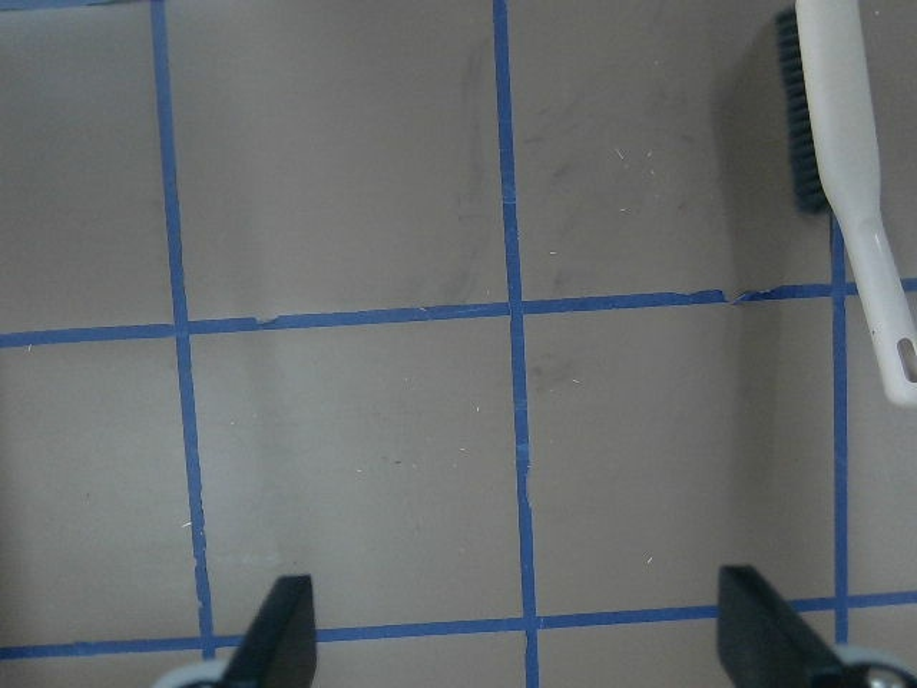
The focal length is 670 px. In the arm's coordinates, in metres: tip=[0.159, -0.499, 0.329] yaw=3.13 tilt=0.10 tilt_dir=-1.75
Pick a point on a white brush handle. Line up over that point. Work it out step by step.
White brush handle: at (838, 96)
Spot straight below the gripper: (474, 421)
Error right in the picture ≈ 0.237 m
Error up in the picture ≈ 0.210 m
Picture right, in the arm's axes = (cos(yaw), sin(yaw)) = (cos(3.13), sin(3.13)) = (-1.000, 0.012)
Picture up, in the arm's axes = (-sin(yaw), cos(yaw)) = (-0.012, -1.000)
Move = error right × picture right + error up × picture up = 0.237 × (-1.000, 0.012) + 0.210 × (-0.012, -1.000) = (-0.240, -0.207) m
New position = tip + move = (0.159, -0.499) + (-0.240, -0.207) = (-0.081, -0.706) m
Length of the move = √((-0.240)² + (-0.207)²) = 0.317 m
Lined up before moving (within 0.02 m)? 0.317 ≥ 0.02, so no
